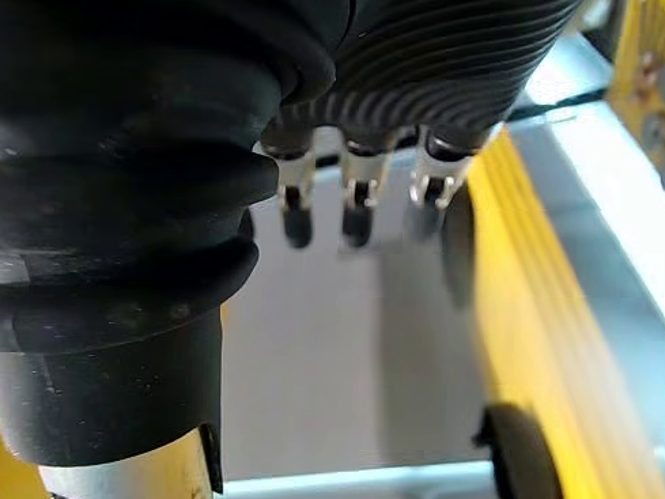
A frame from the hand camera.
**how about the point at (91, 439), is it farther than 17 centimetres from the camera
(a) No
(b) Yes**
(a) No

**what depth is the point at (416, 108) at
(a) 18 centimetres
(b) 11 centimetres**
(b) 11 centimetres

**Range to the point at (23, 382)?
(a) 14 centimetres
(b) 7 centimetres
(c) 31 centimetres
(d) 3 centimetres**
(b) 7 centimetres

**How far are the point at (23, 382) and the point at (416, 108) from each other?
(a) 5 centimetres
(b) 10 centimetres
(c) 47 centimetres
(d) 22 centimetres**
(b) 10 centimetres

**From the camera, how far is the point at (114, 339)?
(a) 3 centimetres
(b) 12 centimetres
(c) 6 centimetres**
(c) 6 centimetres

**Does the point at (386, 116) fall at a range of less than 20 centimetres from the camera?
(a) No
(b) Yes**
(b) Yes

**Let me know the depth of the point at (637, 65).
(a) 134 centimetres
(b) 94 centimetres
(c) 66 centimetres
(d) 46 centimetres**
(b) 94 centimetres

